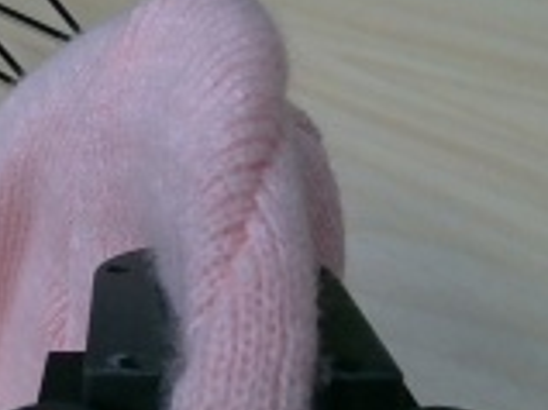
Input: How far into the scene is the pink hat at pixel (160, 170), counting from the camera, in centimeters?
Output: About 9.0 centimeters.
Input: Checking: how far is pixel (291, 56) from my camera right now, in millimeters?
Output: Somewhere near 292 millimeters.
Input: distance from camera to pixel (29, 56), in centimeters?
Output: The depth is 33.5 centimeters.
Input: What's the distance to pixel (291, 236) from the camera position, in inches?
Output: About 3.2 inches from the camera.
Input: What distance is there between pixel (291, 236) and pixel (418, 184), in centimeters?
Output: Looks like 16.6 centimeters.
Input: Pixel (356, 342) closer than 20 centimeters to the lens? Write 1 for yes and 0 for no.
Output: 1
